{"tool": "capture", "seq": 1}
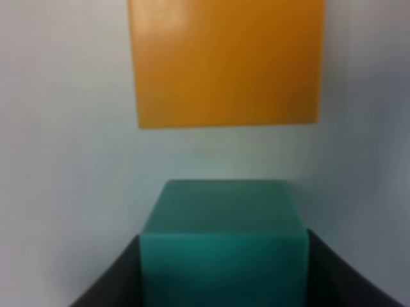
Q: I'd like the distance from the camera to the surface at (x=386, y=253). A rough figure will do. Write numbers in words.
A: One hundred millimetres.
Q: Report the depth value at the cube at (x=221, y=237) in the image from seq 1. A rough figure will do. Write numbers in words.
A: Ninety-eight millimetres.
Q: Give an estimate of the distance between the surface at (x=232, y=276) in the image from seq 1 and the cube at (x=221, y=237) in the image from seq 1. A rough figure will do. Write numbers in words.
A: Eleven millimetres.
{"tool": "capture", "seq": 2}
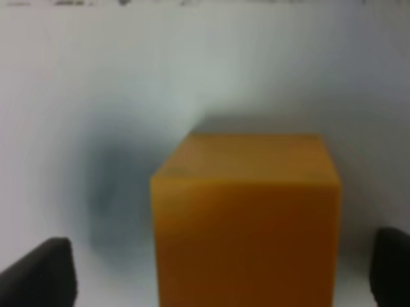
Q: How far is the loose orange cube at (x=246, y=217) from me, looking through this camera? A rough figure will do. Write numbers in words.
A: Eighty-nine millimetres.
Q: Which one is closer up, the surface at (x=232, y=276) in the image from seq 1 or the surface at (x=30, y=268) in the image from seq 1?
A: The surface at (x=232, y=276) in the image from seq 1.
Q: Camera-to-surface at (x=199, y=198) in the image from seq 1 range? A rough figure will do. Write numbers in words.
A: One hundred eighteen millimetres.
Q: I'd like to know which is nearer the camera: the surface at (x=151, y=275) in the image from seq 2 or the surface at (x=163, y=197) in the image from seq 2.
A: The surface at (x=163, y=197) in the image from seq 2.
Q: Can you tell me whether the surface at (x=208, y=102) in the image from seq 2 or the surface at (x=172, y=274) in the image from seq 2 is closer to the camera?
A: The surface at (x=172, y=274) in the image from seq 2.
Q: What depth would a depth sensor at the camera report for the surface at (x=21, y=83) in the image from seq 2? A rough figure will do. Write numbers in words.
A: One hundred twenty-five millimetres.
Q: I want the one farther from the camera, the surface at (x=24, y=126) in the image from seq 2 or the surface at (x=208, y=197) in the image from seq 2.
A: The surface at (x=24, y=126) in the image from seq 2.
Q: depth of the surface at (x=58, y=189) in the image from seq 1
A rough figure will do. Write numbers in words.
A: One hundred twenty-nine millimetres.
